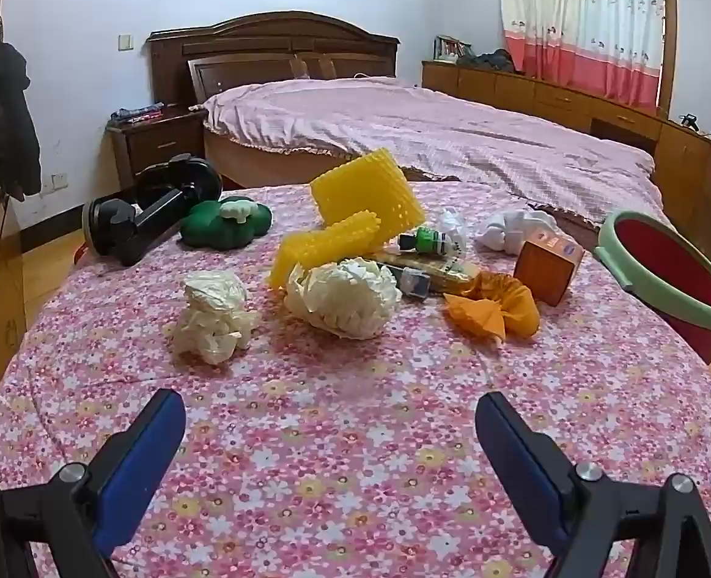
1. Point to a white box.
I can't spot any white box.
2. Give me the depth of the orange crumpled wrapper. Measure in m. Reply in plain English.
About 0.255 m.
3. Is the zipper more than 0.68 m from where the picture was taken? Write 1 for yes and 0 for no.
I don't see any zipper in this image.
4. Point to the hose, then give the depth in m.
I can't spot any hose.
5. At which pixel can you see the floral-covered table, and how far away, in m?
[337, 465], 0.170 m
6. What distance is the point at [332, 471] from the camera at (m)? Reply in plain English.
Roughly 0.168 m from the viewpoint.
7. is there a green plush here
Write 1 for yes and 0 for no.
1
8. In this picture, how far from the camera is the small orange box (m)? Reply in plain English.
About 0.279 m.
